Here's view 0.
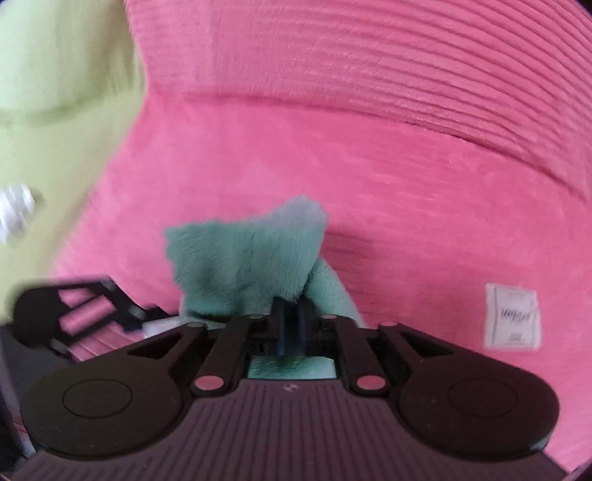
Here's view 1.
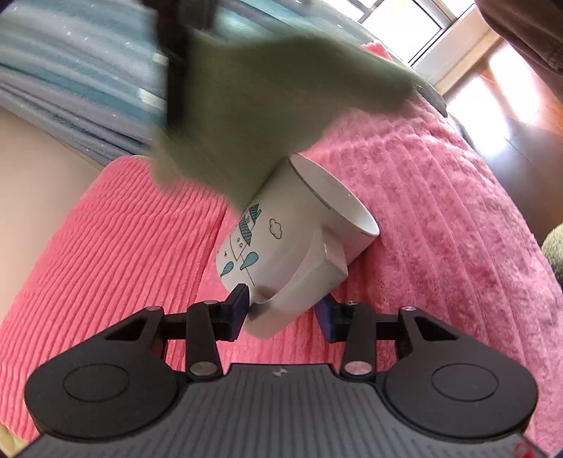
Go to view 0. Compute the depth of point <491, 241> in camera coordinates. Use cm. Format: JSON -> {"estimate_cm": 25.7}
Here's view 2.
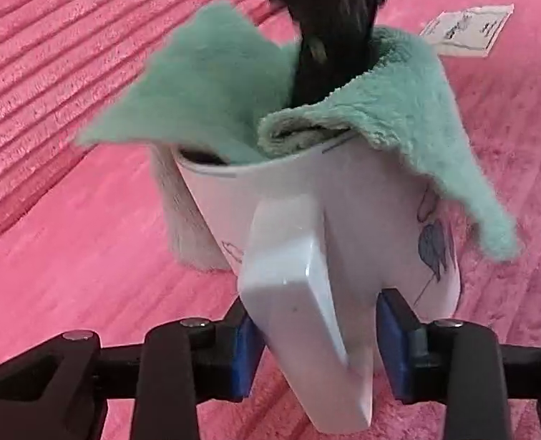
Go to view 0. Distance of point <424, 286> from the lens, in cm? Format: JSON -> {"estimate_cm": 24.1}
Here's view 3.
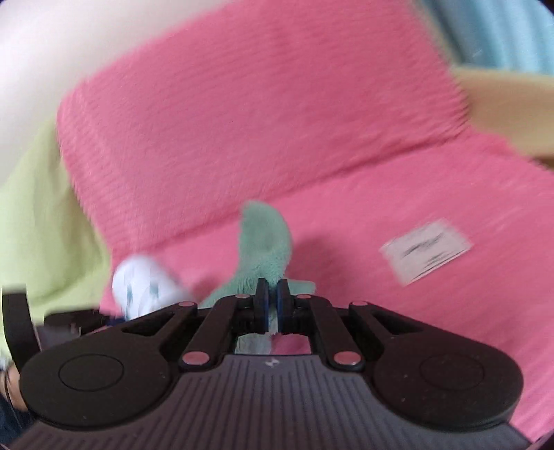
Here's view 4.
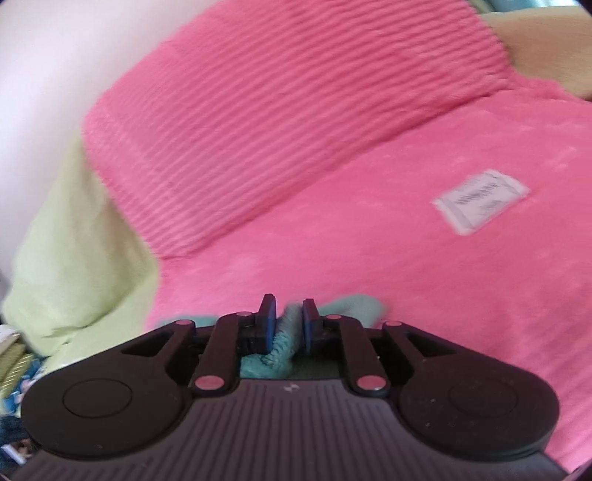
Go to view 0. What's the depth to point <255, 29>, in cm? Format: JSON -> {"estimate_cm": 29.3}
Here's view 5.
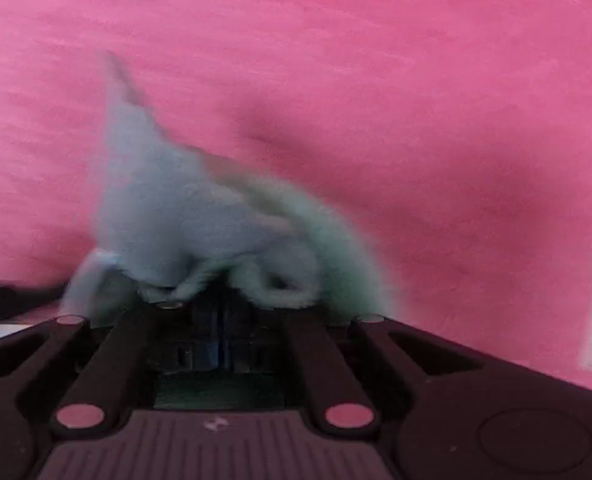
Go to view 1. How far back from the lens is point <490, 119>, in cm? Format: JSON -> {"estimate_cm": 62.0}
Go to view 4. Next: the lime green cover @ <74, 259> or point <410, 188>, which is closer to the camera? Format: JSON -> {"estimate": "point <410, 188>"}
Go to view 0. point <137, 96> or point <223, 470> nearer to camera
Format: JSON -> {"estimate": "point <223, 470>"}
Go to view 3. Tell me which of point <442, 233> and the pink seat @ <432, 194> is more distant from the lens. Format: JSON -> {"estimate": "pink seat @ <432, 194>"}
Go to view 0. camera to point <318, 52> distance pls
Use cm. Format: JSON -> {"estimate_cm": 30.7}
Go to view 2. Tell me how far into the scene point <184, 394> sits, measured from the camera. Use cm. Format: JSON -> {"estimate_cm": 8.0}
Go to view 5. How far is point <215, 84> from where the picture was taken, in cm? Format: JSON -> {"estimate_cm": 22.1}
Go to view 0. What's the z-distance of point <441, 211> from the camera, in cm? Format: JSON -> {"estimate_cm": 28.0}
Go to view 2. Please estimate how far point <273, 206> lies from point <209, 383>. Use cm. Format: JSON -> {"estimate_cm": 4.6}
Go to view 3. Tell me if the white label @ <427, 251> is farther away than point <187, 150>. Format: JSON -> {"estimate": false}
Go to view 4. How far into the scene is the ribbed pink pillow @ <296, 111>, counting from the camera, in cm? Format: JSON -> {"estimate_cm": 44.6}
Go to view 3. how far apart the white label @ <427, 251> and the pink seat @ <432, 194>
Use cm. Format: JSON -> {"estimate_cm": 12.4}
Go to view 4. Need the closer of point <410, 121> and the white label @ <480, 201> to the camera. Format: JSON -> {"estimate": "white label @ <480, 201>"}
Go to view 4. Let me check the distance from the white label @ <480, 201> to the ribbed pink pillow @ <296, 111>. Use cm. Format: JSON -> {"estimate_cm": 33.7}
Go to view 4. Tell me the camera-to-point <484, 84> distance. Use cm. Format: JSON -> {"estimate_cm": 36.3}
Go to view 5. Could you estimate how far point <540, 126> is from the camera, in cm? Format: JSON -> {"estimate_cm": 24.2}
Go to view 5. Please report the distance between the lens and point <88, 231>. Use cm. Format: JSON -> {"estimate_cm": 20.2}
